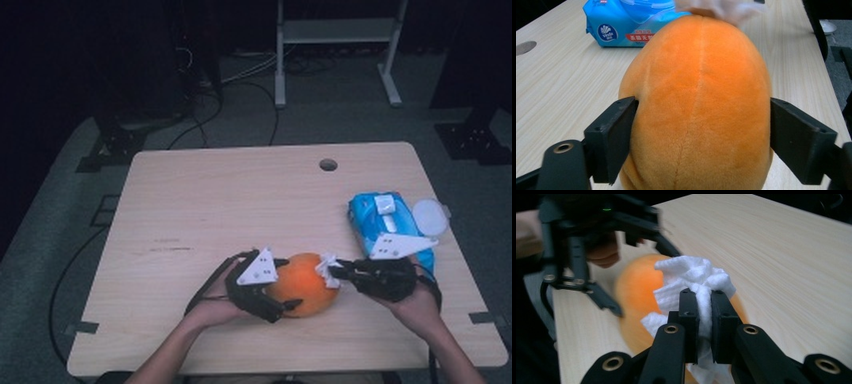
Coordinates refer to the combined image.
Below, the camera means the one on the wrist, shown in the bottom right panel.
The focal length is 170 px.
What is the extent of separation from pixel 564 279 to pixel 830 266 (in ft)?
1.271

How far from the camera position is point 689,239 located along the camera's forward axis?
1.255 ft

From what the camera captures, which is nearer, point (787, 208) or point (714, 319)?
point (714, 319)

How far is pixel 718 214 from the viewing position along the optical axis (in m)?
0.463

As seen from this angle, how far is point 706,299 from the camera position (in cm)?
9.4

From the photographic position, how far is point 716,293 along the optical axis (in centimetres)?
9.7

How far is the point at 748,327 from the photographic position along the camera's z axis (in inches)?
2.74

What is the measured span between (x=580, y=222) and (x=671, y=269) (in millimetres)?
105

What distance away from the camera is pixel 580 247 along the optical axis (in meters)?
0.153

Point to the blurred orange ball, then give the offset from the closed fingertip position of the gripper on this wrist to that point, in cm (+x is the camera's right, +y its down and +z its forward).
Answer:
(638, 292), offset (-4.3, -0.6, 1.9)

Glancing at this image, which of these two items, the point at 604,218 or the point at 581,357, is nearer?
the point at 604,218

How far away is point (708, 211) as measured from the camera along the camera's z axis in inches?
18.78

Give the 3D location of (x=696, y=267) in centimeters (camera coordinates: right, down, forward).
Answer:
(0.9, -1.5, 11.4)

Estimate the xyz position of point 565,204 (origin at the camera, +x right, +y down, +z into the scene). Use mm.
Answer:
(-97, -70, 141)

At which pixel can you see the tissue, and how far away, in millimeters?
(694, 279), 108 millimeters

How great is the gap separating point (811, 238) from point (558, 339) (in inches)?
19.15

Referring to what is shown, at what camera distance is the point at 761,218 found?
0.429 m

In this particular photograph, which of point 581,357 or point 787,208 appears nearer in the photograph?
point 581,357

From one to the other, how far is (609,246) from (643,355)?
0.173 meters
